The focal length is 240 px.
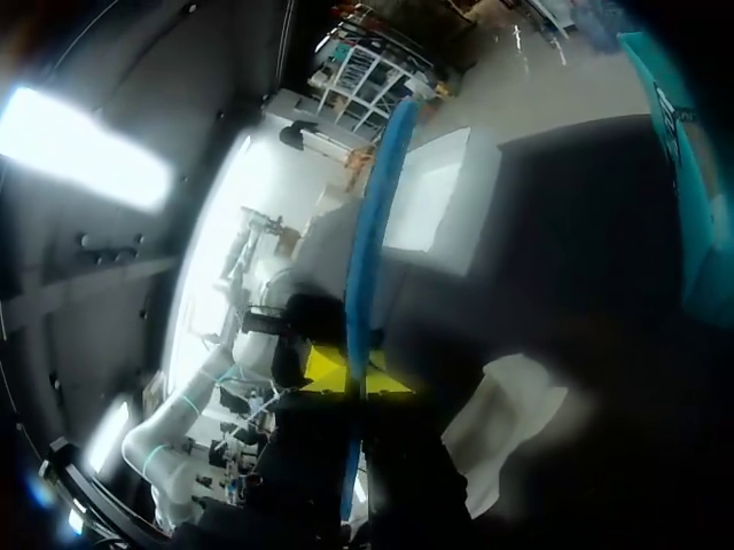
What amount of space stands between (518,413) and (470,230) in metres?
0.321

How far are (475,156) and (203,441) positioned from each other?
5959 millimetres

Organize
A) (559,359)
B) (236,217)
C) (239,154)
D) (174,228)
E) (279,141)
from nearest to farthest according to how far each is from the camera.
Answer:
1. (559,359)
2. (236,217)
3. (174,228)
4. (239,154)
5. (279,141)

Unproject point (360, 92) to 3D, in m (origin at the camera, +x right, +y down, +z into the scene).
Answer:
(0.021, -3.142, 3.214)

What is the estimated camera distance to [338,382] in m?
0.092

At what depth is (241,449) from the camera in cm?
307.5

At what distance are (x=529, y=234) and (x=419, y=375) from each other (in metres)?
0.320

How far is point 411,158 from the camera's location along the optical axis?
1.895 ft

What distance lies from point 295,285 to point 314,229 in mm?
2127

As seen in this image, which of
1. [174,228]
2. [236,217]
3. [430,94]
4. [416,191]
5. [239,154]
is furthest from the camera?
[239,154]

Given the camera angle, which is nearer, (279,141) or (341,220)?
(341,220)

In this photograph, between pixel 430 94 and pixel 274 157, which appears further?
pixel 274 157

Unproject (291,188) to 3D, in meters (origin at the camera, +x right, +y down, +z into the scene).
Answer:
(-1.299, -1.724, 4.318)

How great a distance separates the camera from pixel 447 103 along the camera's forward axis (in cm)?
242.2

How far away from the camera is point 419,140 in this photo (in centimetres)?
287.0

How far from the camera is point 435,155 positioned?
467 mm

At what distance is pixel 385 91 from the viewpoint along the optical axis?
2834mm

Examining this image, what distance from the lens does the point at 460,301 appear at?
406mm

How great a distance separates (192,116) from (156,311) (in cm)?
348.0

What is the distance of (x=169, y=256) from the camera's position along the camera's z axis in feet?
11.031

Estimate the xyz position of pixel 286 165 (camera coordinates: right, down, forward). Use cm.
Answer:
(-142.3, -218.7, 420.3)

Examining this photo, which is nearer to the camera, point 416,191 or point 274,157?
point 416,191

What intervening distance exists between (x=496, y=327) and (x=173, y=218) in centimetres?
480.7
